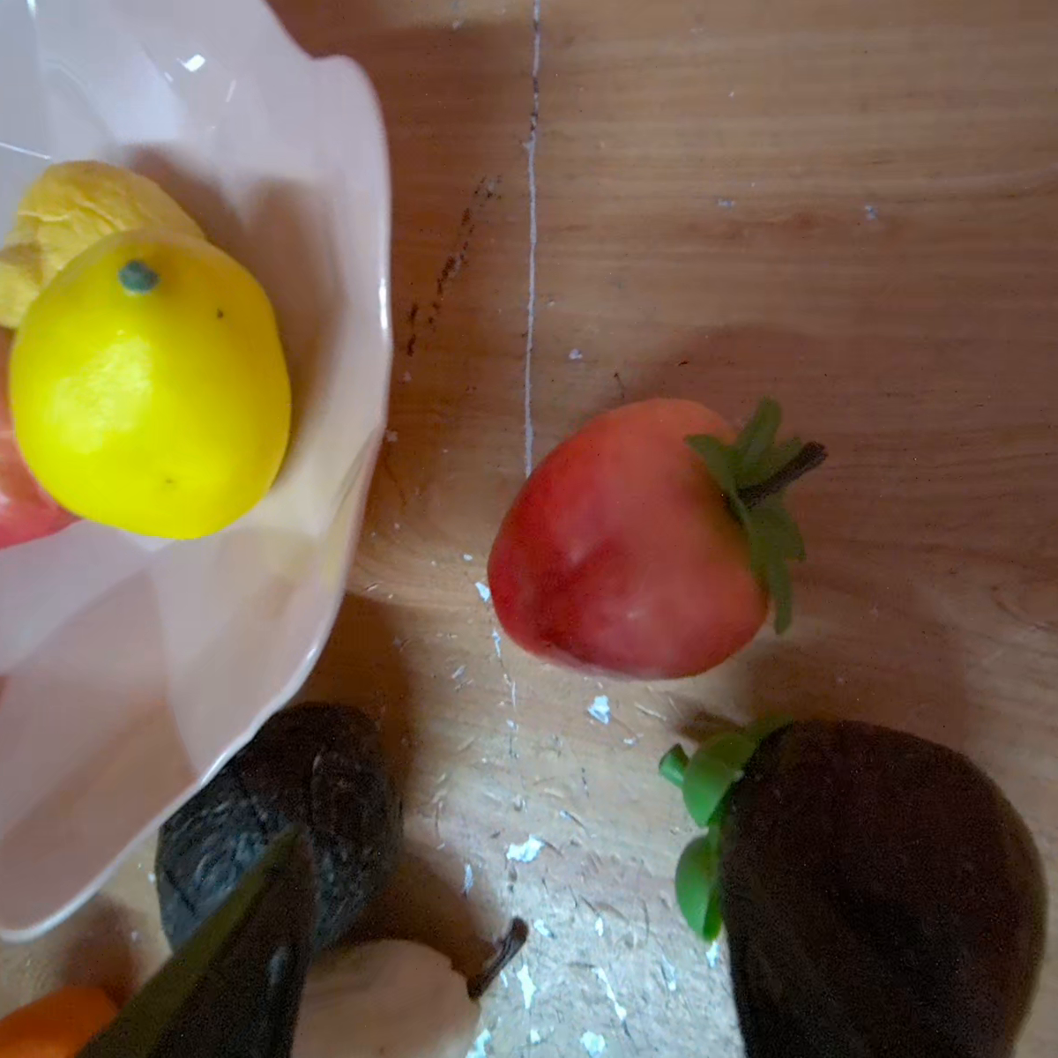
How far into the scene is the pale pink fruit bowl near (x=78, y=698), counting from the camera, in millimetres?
187

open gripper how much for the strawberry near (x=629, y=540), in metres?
0.063

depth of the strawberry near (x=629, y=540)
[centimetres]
12.2

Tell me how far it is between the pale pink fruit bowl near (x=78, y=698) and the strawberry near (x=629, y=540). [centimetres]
18.2

